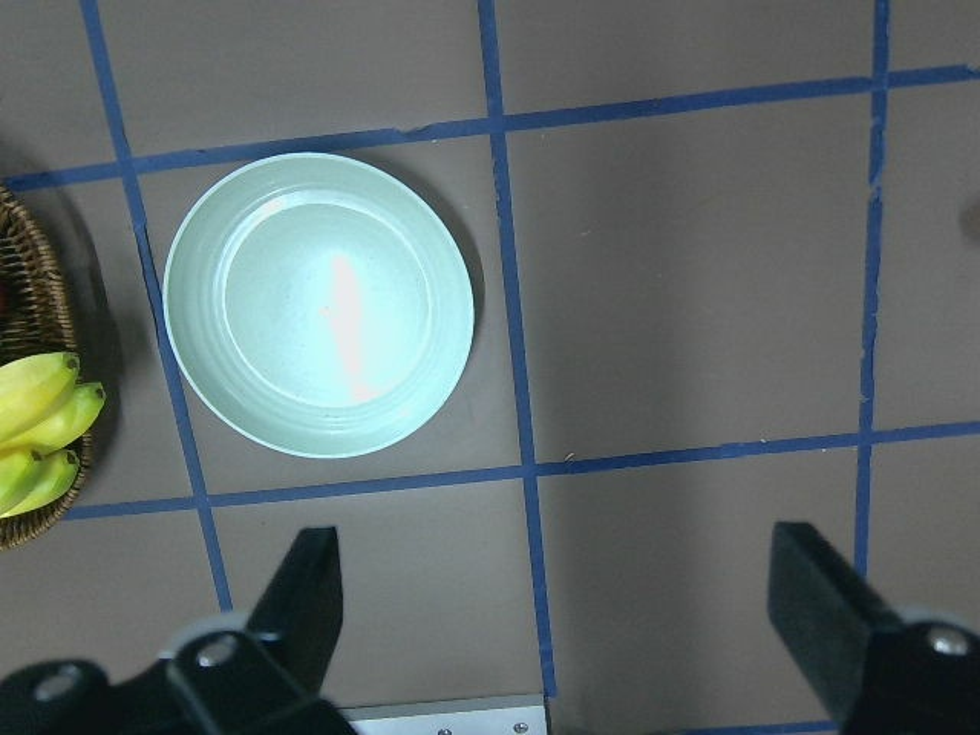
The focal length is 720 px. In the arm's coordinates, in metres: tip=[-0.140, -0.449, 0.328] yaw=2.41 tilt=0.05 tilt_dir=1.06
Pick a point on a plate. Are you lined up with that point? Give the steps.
Plate: at (317, 291)
Where the gripper would land: (525, 299)
Offset right in the image: about -0.137 m
Offset up in the image: about 0.009 m
Image right, in the arm's axes = (cos(yaw), sin(yaw)) = (cos(2.41), sin(2.41)) = (-0.744, 0.668)
Image up, in the arm's axes = (-sin(yaw), cos(yaw)) = (-0.668, -0.744)
Move = offset right * image right + offset up * image up = -0.137 * (-0.744, 0.668) + 0.009 * (-0.668, -0.744) = (0.096, -0.098) m
Target = tip + move = (-0.140, -0.449) + (0.096, -0.098) = (-0.044, -0.547) m
Distance to move = sqrt(0.096^2 + (-0.098)^2) = 0.137 m
Lined up (within 0.02 m)? 0.137 >= 0.02, so no
